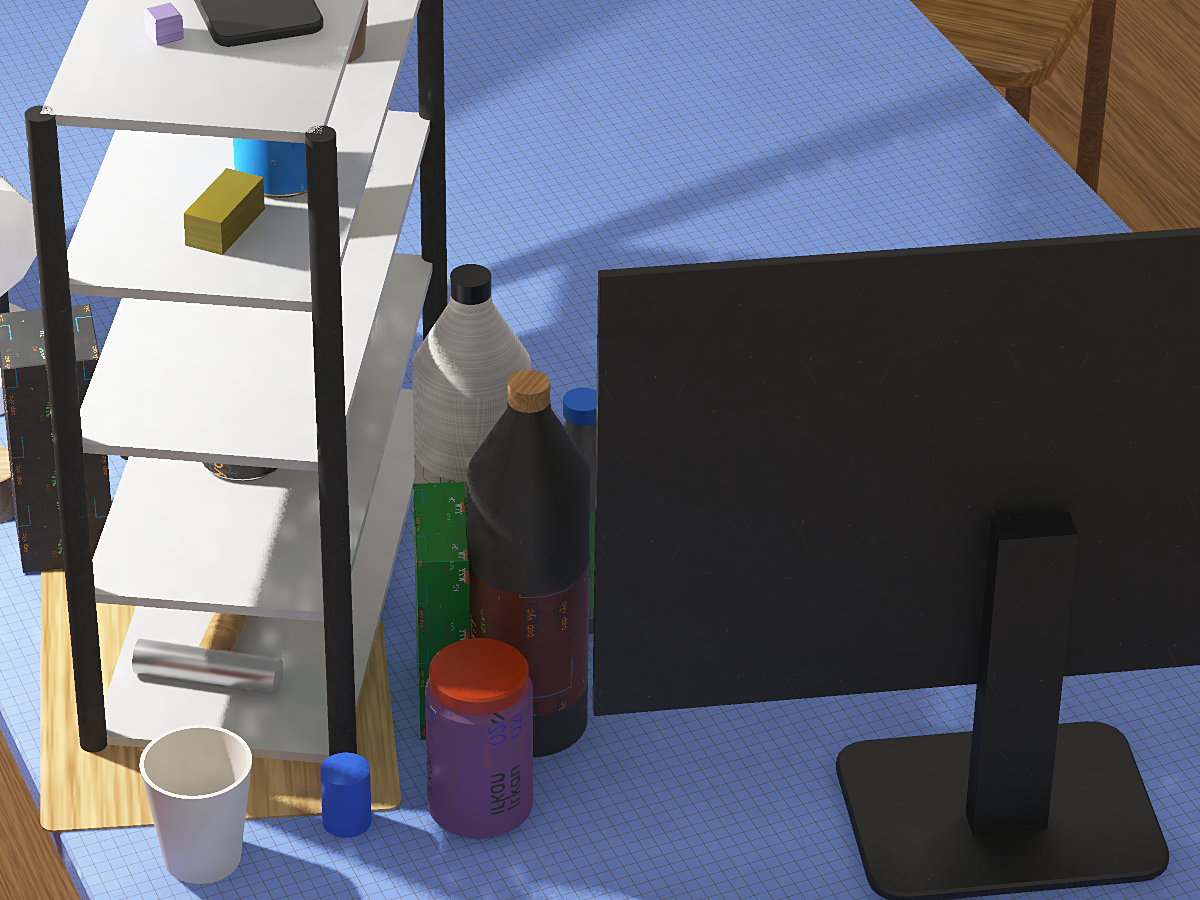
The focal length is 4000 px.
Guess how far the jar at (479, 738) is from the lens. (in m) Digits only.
2.83
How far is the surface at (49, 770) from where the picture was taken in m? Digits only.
2.94
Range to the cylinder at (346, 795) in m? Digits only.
2.86
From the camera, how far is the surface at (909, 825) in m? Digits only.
2.89
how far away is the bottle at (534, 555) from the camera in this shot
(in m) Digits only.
2.85
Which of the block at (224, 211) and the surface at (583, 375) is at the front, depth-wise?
block at (224, 211)
